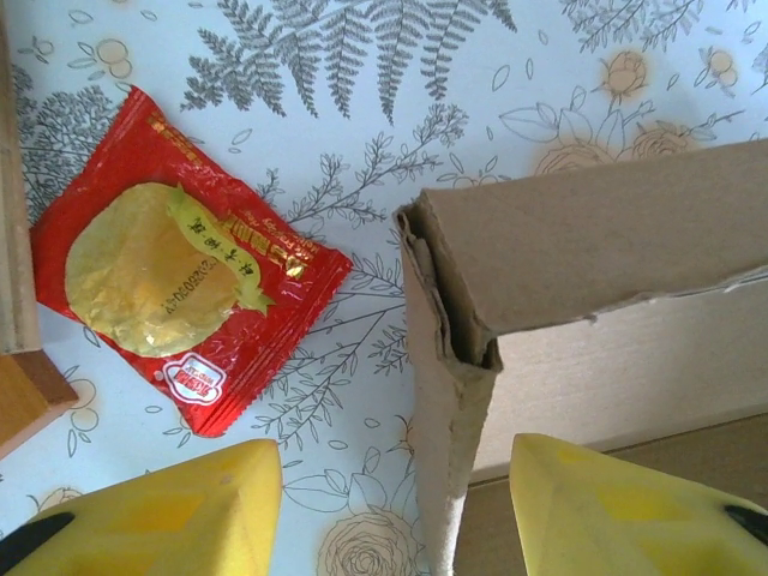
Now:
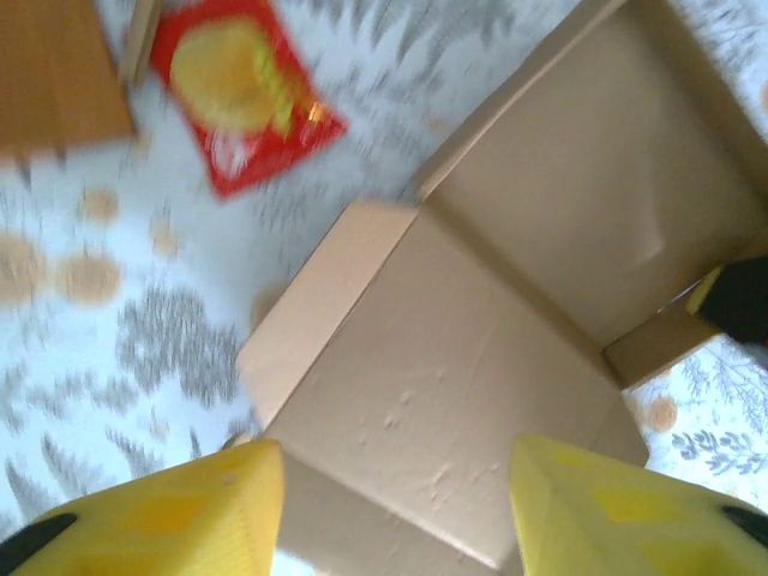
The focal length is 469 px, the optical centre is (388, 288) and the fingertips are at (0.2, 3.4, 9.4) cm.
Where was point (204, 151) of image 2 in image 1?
[160, 386]
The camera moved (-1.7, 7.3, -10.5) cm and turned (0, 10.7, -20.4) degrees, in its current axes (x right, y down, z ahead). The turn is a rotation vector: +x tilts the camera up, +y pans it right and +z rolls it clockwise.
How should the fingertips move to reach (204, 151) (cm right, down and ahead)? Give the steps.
Match in image 1: (160, 386)
Lens distortion: small
With the camera's turn undone = (160, 386) rotated by (0, -10.7, 20.4) degrees = (17, 285)
Shift in x = 17 − 204 = -187 px
Pixels from centre = 17 − 388 = -371 px
Depth = (focal length × move right − pixels from centre × move ahead) / shift = (469 × (-1.7) − (-371) × (-10.5)) / (-187) = (-797.3 − 3895.5) / (-187) = -4692.8 / (-187) = 25.1 cm
Right of the camera = (x − centre x) × depth / focal length = (204 − 388) × 25.1 / 469 = -9.8 cm
Down from the camera = (y − centre y) × depth / focal length = (151 − 288) × 25.1 / 469 = -7.3 cm
Offset = (right, down, depth) − fingertips = (-9.8, -7.3, 25.1) − (0.2, 3.4, 9.4) = (-10.0, -10.7, 15.7) cm
If I closed now, would that point be between the fingertips? no
